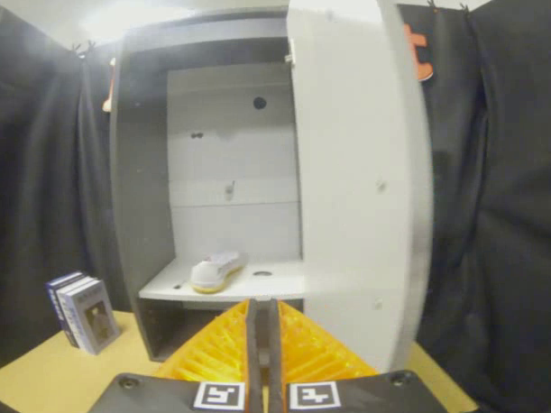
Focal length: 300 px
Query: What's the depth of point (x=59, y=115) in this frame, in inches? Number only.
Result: 36.3
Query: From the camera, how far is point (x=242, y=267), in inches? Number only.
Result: 26.9
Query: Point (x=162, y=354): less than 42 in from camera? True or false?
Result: true
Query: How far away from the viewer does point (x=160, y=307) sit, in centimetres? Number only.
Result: 62.3
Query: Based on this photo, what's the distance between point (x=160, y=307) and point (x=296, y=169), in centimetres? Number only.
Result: 53.9
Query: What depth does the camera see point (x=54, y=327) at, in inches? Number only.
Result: 29.8
